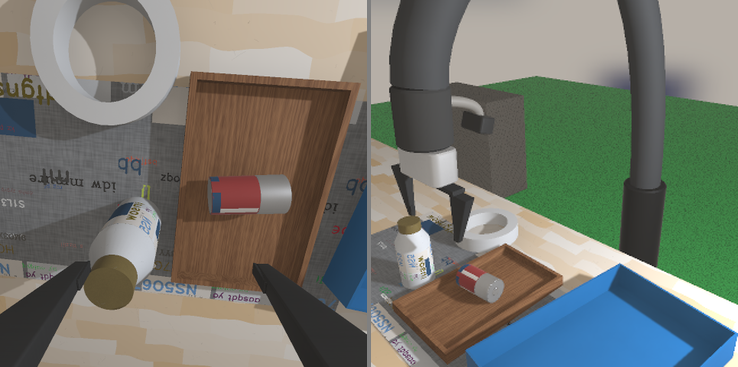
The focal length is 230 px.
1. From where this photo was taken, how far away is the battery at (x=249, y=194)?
18.3 centimetres
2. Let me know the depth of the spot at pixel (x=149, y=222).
18.2 centimetres
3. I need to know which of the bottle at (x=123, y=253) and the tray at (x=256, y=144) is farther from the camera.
the tray
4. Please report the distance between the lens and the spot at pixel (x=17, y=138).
20.1 centimetres
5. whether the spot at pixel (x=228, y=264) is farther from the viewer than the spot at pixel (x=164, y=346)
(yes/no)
no
